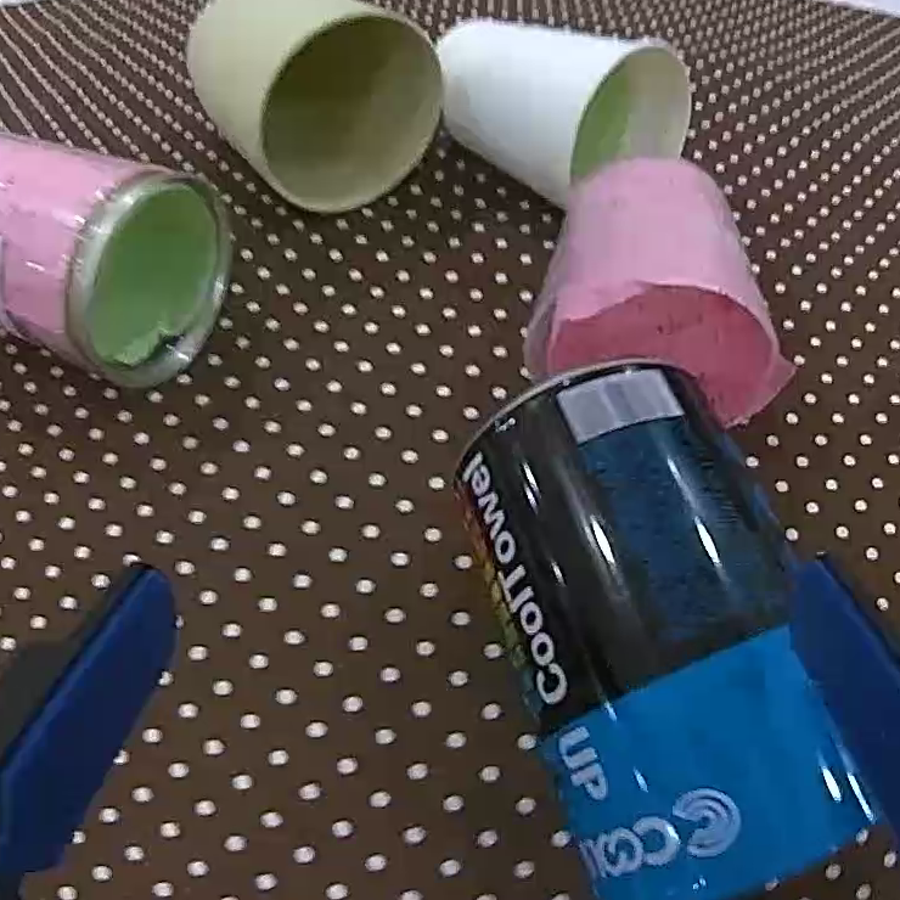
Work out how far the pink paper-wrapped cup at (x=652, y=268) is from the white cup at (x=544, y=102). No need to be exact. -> 9 cm.
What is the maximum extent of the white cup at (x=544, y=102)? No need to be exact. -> 10 cm.
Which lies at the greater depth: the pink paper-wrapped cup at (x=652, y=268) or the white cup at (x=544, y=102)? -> The white cup.
